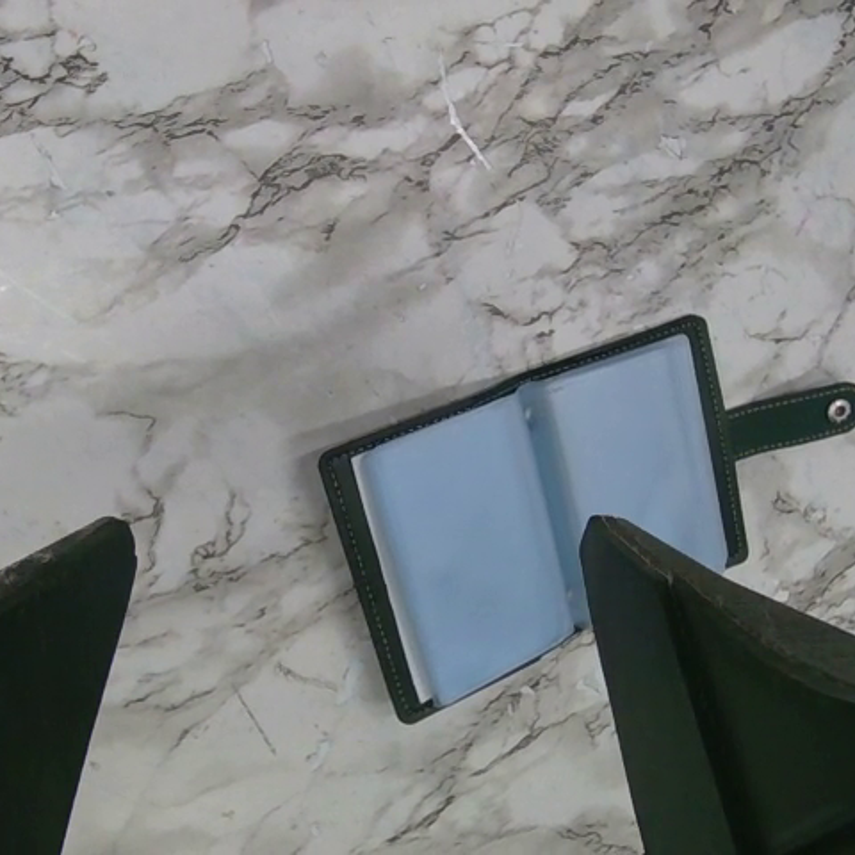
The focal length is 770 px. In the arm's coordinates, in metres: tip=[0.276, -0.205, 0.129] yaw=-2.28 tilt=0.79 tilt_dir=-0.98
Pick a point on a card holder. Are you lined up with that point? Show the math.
Card holder: at (467, 490)
Going straight down, the gripper lands at: (282, 453)
Error right in the image ~ 0.061 m
Error up in the image ~ -0.012 m
Image right, in the arm's axes = (cos(yaw), sin(yaw)) = (cos(-2.28), sin(-2.28)) = (-0.651, -0.759)
Image up, in the arm's axes = (-sin(yaw), cos(yaw)) = (0.759, -0.651)
Move = error right * image right + error up * image up = 0.061 * (-0.651, -0.759) + (-0.012) * (0.759, -0.651) = (-0.049, -0.038) m
Target = tip + move = (0.276, -0.205) + (-0.049, -0.038) = (0.227, -0.243) m
Length of the move = sqrt((-0.049)**2 + (-0.038)**2) = 0.062 m
Lined up (within 0.02 m)? 0.062 >= 0.02, so no
